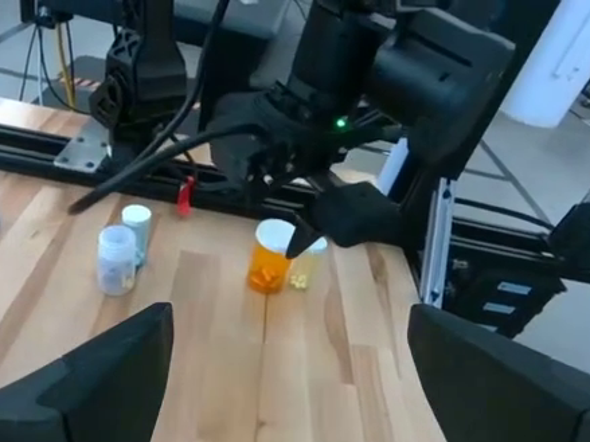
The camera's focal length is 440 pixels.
How long is the orange medicine bottle @ (269, 263), as best you can tell?
0.075m
Please tell me the depth of the orange medicine bottle @ (269, 263) as seen from the camera.
0.424m
I want to know how far the white cap @ (274, 230) is from the camera.
0.425m
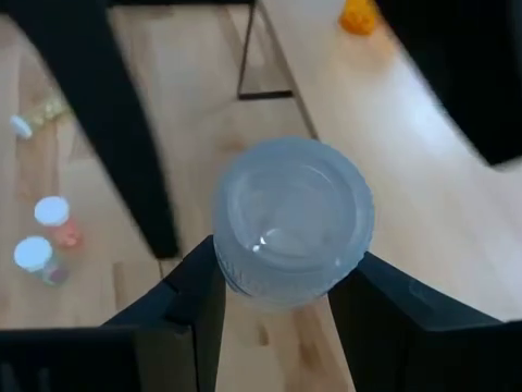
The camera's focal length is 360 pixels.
Please tell me the depth of the bottle @ (52, 211) as seen from the camera.
0.297m
I want to know how far the white cap @ (33, 248) is from the camera.
0.279m
